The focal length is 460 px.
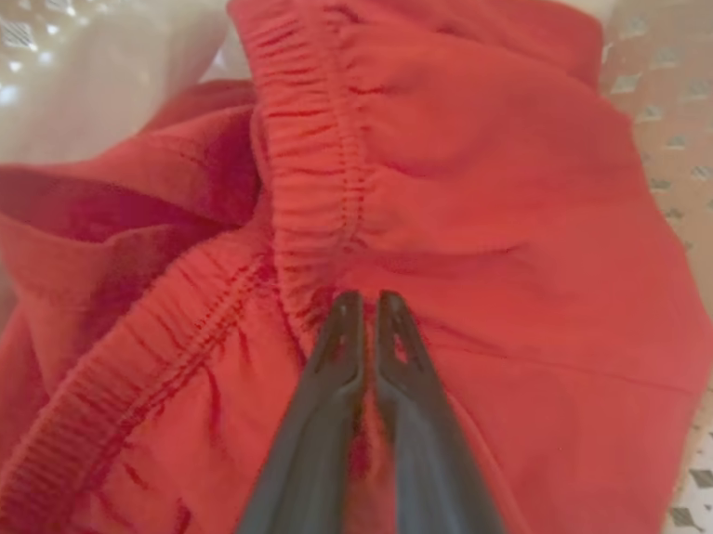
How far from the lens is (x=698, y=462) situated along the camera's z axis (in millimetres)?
130

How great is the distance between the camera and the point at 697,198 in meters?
0.125

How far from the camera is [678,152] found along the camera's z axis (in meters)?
0.120

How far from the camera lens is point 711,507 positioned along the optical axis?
0.121m

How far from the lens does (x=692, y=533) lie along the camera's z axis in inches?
4.82

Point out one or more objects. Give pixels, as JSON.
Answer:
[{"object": "clothing", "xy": [499, 208]}]

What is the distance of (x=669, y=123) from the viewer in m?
0.115
